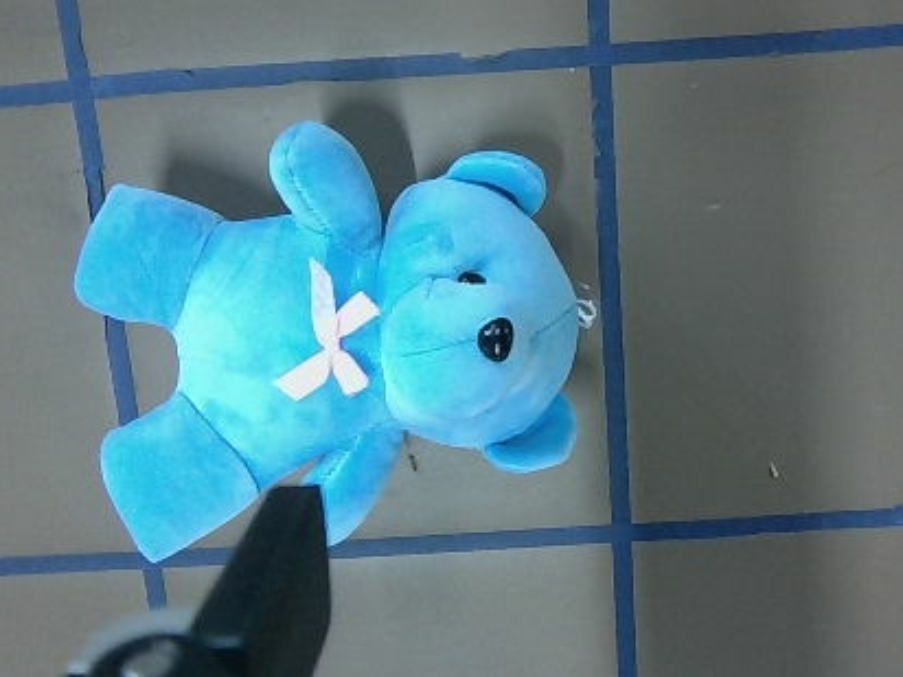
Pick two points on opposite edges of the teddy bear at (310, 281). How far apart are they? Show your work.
Real span ≈ 15.3 cm
Edges: (272, 155), (376, 501)
Span in the image = √((376 - 272)² + (501 - 155)²) = 361 px
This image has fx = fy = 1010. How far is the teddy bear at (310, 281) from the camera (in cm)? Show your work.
Depth = focal length · real span / span in the image = 1010 · 15.3 / 361 = 42.8 cm
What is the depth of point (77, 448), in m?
0.488
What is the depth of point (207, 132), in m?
0.465
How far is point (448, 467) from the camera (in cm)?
48.8
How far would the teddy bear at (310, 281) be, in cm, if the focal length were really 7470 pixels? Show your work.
Depth = focal length · real span / span in the image = 7470 · 15.3 / 361 = 316.6 cm
